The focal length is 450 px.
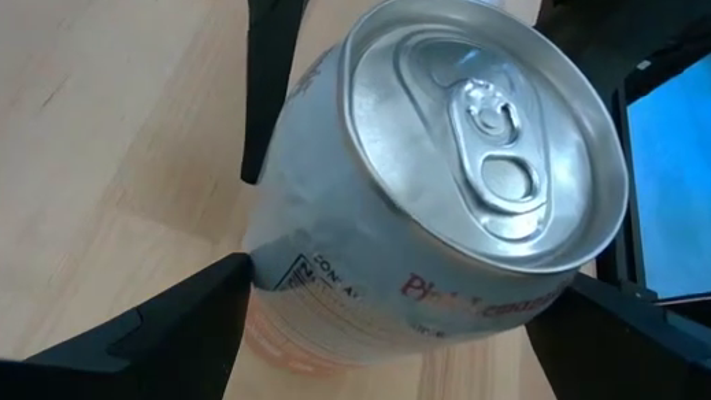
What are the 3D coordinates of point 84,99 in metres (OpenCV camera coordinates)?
(-0.114, -0.042, 0.180)

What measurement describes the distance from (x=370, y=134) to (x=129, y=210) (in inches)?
5.35

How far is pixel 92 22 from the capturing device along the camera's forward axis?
0.196 metres

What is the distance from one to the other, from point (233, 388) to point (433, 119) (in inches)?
5.07

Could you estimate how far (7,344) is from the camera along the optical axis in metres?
0.138

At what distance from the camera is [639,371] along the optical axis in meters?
0.069

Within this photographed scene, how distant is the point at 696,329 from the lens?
6.9cm

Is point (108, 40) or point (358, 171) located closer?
point (358, 171)

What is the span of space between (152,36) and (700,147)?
7.485 ft

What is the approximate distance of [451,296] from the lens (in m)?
0.068

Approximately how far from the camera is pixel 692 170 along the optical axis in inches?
70.64

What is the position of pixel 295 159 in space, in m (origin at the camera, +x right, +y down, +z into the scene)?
(-0.011, -0.007, 0.077)

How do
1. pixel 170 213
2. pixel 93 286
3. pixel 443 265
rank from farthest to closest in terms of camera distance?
pixel 170 213 > pixel 93 286 > pixel 443 265

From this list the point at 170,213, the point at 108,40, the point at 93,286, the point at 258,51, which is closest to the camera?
the point at 258,51

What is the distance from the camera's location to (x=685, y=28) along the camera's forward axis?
12.1 cm

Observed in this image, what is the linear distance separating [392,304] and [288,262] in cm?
2.3

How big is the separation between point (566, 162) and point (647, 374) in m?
0.035

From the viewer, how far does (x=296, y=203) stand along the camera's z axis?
0.078 metres

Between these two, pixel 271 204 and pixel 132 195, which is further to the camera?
pixel 132 195

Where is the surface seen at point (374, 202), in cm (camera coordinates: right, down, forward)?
(0.3, 0.0, 6.5)

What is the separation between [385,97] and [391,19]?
0.017 m

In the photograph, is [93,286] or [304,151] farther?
[93,286]

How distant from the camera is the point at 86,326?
0.148 m
